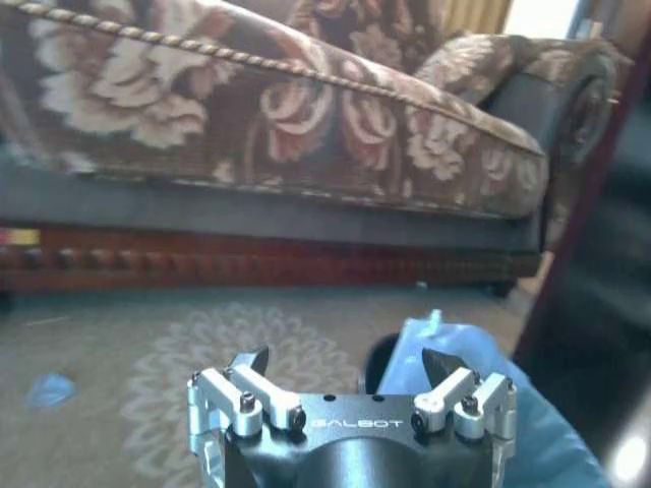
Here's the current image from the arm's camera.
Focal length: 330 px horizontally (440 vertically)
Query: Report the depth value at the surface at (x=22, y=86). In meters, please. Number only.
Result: 0.398
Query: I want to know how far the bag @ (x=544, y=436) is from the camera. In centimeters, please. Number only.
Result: 31.7
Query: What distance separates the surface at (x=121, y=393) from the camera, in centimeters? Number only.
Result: 52.7
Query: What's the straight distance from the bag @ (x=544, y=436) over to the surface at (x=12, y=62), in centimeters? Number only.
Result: 65.9
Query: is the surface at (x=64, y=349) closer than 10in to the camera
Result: no
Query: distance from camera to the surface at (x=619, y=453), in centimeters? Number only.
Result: 53.5
